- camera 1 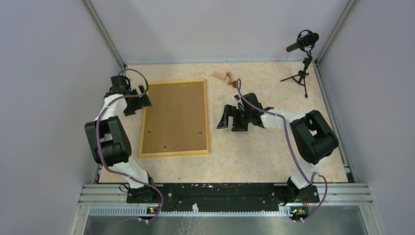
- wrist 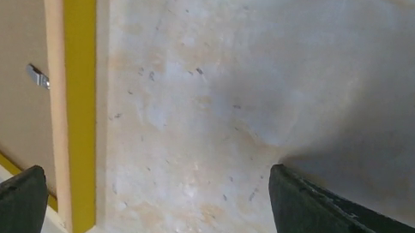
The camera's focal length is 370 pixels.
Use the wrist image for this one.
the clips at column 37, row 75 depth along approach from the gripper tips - 9.3 centimetres
